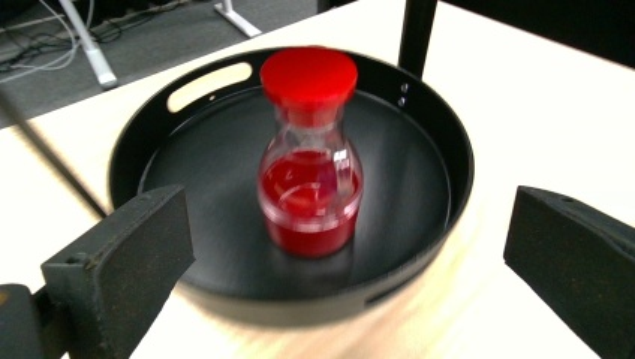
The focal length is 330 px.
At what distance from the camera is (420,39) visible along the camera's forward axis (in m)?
0.250

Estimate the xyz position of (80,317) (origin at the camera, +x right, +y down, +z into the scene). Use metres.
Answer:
(-0.042, 0.025, 0.057)

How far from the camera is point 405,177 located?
25.5 centimetres

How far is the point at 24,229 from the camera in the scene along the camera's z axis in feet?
0.757

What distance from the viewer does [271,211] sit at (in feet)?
0.620

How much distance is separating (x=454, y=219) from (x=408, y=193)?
0.060 metres

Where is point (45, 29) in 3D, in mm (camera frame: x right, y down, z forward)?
(-1448, -803, 1720)

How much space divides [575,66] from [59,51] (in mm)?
2134

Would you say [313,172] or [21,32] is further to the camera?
[21,32]

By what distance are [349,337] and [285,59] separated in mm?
152

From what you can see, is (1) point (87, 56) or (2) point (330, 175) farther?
(1) point (87, 56)

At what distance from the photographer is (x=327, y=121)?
149mm

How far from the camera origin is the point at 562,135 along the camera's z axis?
28.9 centimetres

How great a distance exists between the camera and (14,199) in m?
0.249

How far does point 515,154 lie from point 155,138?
1.005 feet

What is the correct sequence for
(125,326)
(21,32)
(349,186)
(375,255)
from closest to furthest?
(125,326)
(349,186)
(375,255)
(21,32)

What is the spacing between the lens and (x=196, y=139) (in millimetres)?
289
